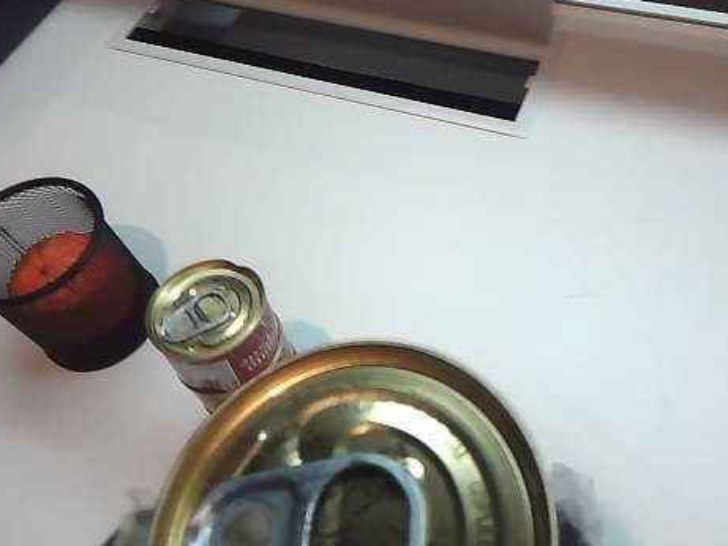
- What's the distance from my viewpoint to pixel <578, 145> (centimeters)?
- Around 53.1 cm.
- Is pixel <283, 37> farther from the camera than pixel <133, 223>, or is it the other way around?
- Pixel <283, 37>.
- Camera distance of pixel <449, 74> (centimeters)?
- Around 59.2 cm.
- Seen from the camera, which is farther off, pixel <354, 8> or pixel <291, 430>?
- Pixel <354, 8>.
- How much distance separates the camera from pixel <253, 308> (centimeters)?
- Around 33.9 cm.
- Can you estimate how far pixel <283, 37> is from pixel <291, 430> (centimeters)?
- Around 60.0 cm.
